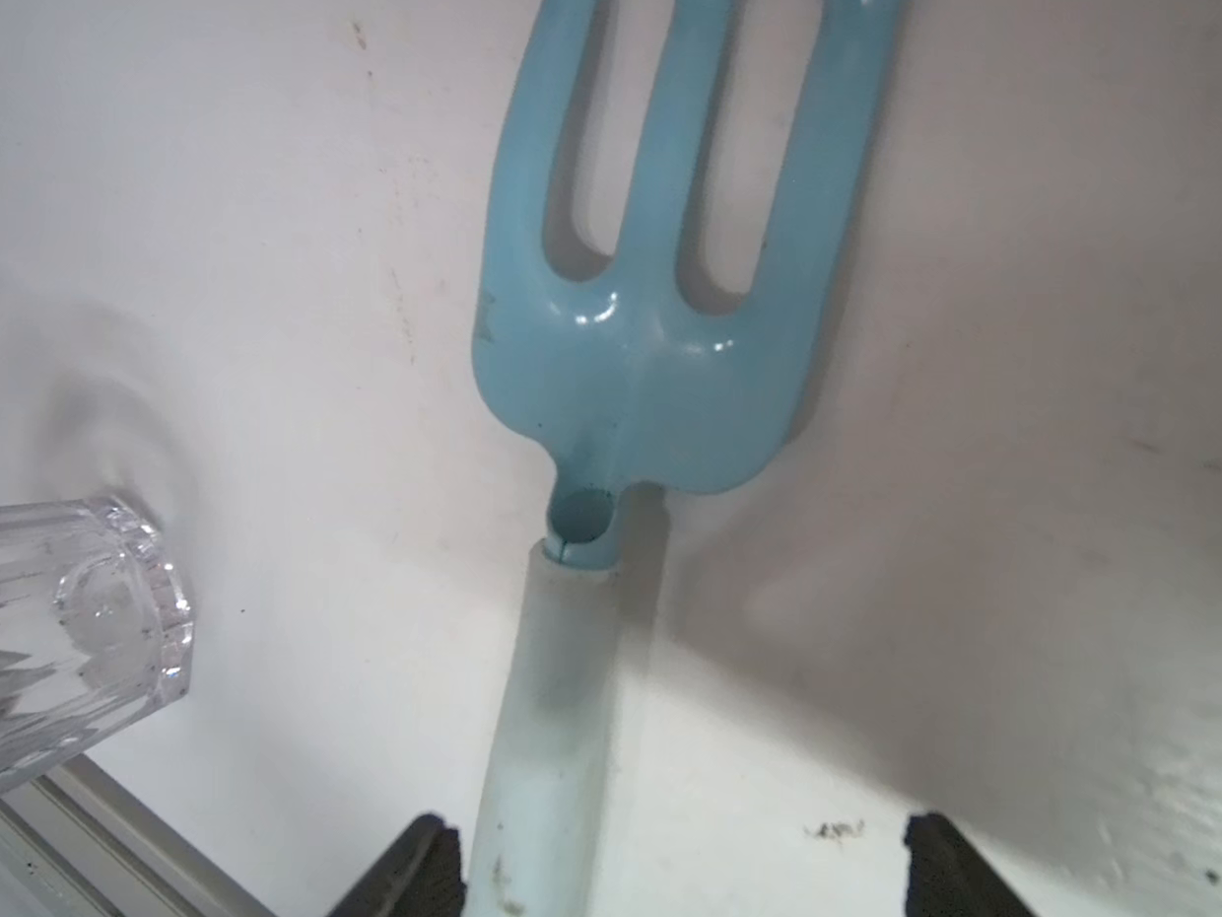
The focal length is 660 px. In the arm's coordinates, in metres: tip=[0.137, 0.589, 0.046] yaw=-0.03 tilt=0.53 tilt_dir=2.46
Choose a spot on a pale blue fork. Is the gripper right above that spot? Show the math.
Pale blue fork: pixel (653, 390)
Going straight down, the gripper lands at: (748, 731)
Gap right in the picture ≈ -0.015 m
Gap up in the picture ≈ 0.060 m
Picture right, in the arm's axes = (cos(yaw), sin(yaw)) = (cos(-0.03), sin(-0.03)) = (1.000, -0.030)
Picture up, in the arm's axes = (-sin(yaw), cos(yaw)) = (0.030, 1.000)
Move = gap right × picture right + gap up × picture up = -0.015 × (1.000, -0.030) + 0.060 × (0.030, 1.000) = (-0.013, 0.060) m
Target = tip + move = (0.137, 0.589) + (-0.013, 0.060) = (0.124, 0.649) m
Length of the move = √((-0.013)² + 0.060²) = 0.061 m
Lined up (within 0.02 m)? 0.061 ≥ 0.02, so no
